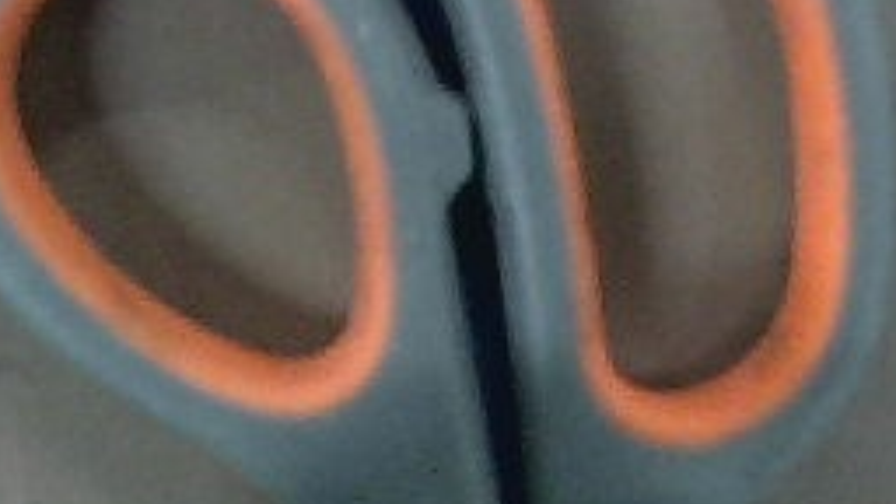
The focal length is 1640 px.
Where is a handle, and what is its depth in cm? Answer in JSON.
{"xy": [645, 470], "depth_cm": 14.1}
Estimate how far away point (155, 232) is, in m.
0.142
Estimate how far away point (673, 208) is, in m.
0.145
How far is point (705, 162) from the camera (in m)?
0.144
